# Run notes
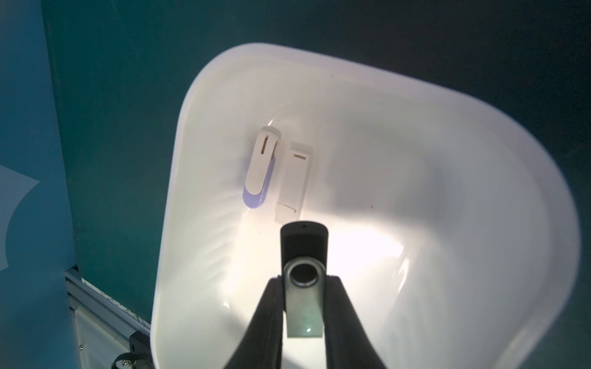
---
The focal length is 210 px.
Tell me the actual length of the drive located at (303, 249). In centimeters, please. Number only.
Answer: 4.5
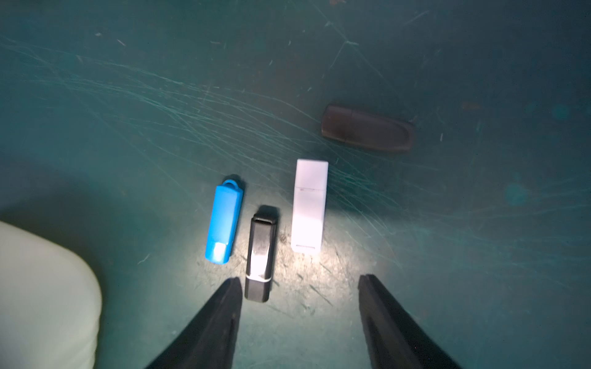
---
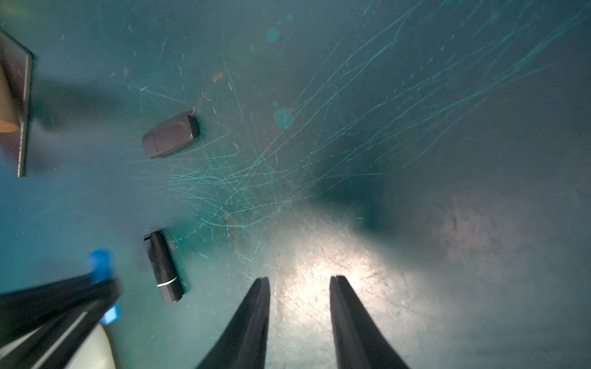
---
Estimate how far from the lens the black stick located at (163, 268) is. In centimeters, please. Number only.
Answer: 17.4
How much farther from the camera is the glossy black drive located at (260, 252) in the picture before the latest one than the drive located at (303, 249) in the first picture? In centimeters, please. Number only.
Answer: 5.5
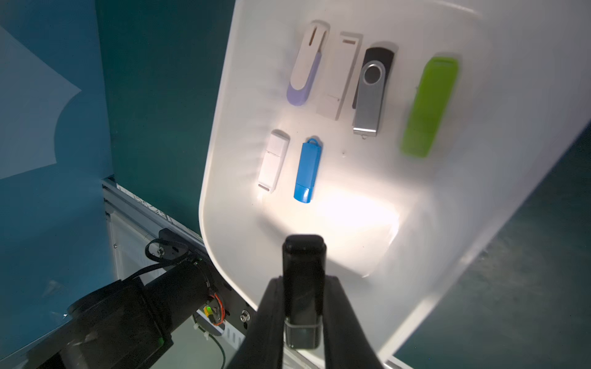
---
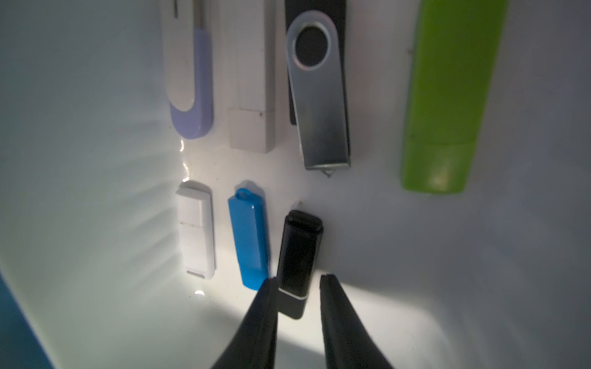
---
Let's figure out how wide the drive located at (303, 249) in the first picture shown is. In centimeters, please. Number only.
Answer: 1.7
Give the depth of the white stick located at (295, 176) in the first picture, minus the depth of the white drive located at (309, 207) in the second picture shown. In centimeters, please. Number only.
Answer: 2.1
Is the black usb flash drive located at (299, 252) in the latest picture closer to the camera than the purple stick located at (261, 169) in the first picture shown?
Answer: yes
